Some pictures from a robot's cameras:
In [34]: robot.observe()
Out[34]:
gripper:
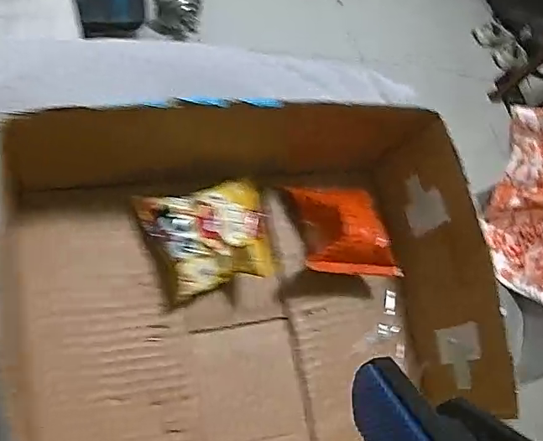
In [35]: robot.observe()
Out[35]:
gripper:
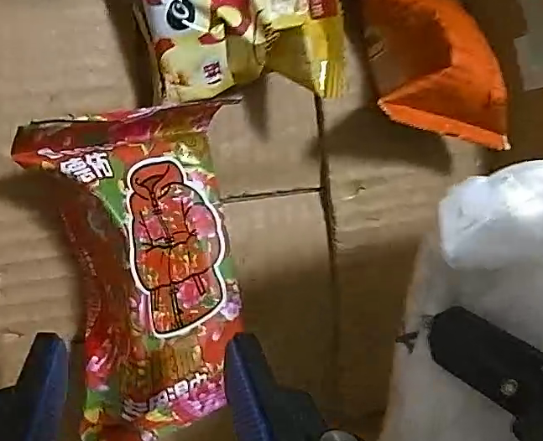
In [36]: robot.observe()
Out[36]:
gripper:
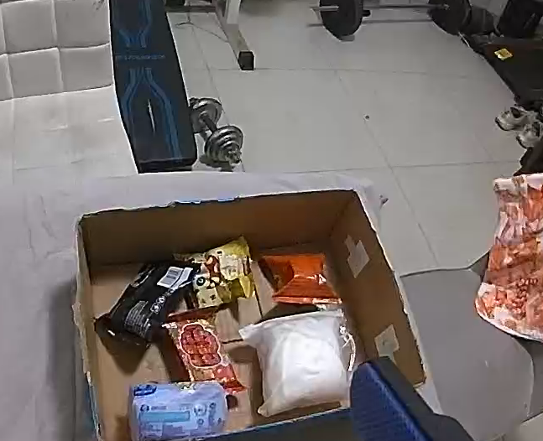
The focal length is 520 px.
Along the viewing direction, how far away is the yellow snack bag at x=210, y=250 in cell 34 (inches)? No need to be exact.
About 14 inches
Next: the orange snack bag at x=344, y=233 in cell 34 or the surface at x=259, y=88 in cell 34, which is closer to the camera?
The orange snack bag at x=344, y=233 in cell 34
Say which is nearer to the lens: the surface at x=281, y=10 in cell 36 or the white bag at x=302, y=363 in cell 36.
The white bag at x=302, y=363 in cell 36
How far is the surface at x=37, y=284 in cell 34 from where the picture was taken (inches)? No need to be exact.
About 13 inches
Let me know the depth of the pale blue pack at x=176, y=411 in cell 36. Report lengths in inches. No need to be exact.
About 19 inches
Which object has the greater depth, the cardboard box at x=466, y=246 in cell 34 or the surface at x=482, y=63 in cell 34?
The surface at x=482, y=63 in cell 34
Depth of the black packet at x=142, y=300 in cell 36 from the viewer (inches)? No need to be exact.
About 22 inches
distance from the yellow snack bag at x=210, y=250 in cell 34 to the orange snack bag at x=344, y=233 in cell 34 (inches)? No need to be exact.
About 4 inches
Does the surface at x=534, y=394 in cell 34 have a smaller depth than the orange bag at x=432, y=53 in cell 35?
No
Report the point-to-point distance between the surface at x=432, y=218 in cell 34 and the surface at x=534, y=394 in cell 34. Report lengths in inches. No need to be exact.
About 59 inches
